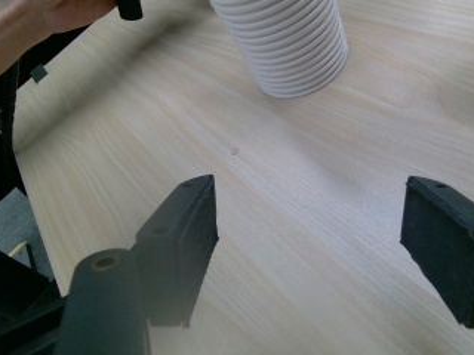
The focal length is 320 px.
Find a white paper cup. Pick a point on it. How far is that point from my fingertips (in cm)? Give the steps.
Where the fingertips would meet: at (306, 195), depth ≈ 11.2 cm
White paper cup: at (286, 33), depth ≈ 18.5 cm
Ahead = object depth - fingertip depth = 18.5 - 11.2 = 7.3 cm
Right of the fingertips ≈ -0.6 cm
Down from the fingertips ≈ -9.0 cm
Distance = sqrt(ahead^2 + right^2 + down^2) = sqrt(7.3^2 + (-0.6)^2 + (-9.0)^2) = 11.6 cm
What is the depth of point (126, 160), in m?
0.266
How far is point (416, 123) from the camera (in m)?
0.179
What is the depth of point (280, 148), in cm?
20.9
